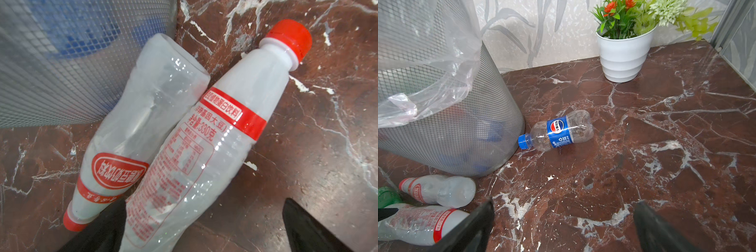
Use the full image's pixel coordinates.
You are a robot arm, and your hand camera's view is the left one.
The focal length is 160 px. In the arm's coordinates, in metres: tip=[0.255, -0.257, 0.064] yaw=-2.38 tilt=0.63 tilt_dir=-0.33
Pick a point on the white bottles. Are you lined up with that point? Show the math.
White bottles: at (223, 135)
Going straight down, the gripper lands at: (207, 203)
Error right in the image ≈ 0.012 m
Error up in the image ≈ 0.041 m
Image right, in the arm's axes = (cos(yaw), sin(yaw)) = (cos(-2.38), sin(-2.38)) = (-0.724, -0.690)
Image up, in the arm's axes = (-sin(yaw), cos(yaw)) = (0.690, -0.724)
Move = error right · image right + error up · image up = 0.012 · (-0.724, -0.690) + 0.041 · (0.690, -0.724) = (0.020, -0.038) m
New position = tip + move = (0.255, -0.257) + (0.020, -0.038) = (0.275, -0.295) m
Distance to move = √(0.020² + (-0.038)²) = 0.043 m
Lined up (within 0.02 m)? 0.043 ≥ 0.02, so no
